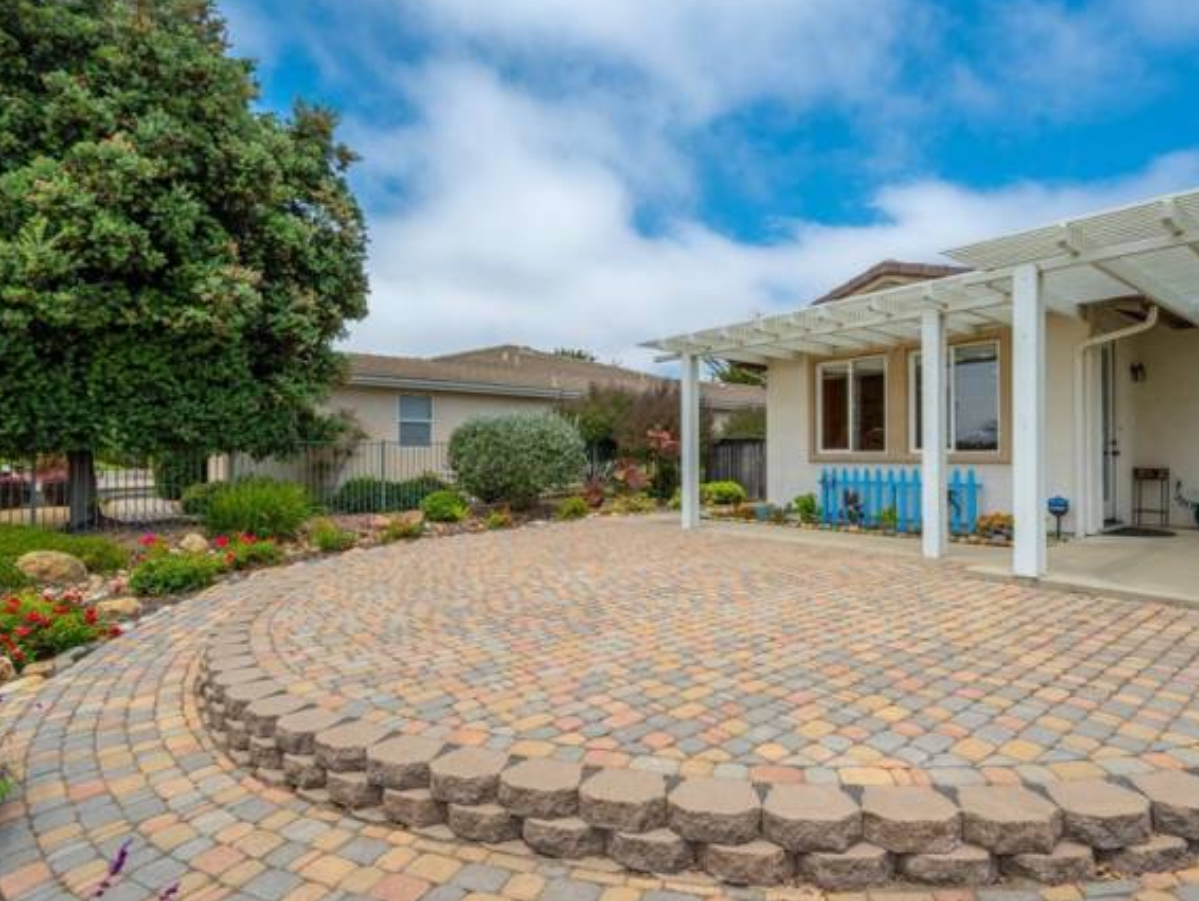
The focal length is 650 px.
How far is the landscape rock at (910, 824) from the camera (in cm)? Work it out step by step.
Edges: (863, 820), (960, 820)
True span: about 30.9 cm
Span in pixels = 960 - 863 = 97 px
Depth = focal length * true span / span in pixels = 650 * 30.9 / 97 = 207.1 cm
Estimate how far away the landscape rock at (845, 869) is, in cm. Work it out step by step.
Edges: (802, 877), (890, 860)
True span: about 28.0 cm
Span in pixels = sqrt((890 - 802)^2 + (877 - 860)^2) = 90 px
Depth = focal length * true span / span in pixels = 650 * 28.0 / 90 = 202.2 cm
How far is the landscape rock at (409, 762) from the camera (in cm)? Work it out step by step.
Edges: (367, 751), (441, 751)
True span: about 28.5 cm
Span in pixels = 441 - 367 = 74 px
Depth = focal length * true span / span in pixels = 650 * 28.5 / 74 = 250.3 cm
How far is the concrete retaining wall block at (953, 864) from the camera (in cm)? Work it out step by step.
Edges: (900, 868), (994, 862)
True span: about 29.4 cm
Span in pixels = sqrt((994 - 900)^2 + (868 - 862)^2) = 94 px
Depth = focal length * true span / span in pixels = 650 * 29.4 / 94 = 203.3 cm
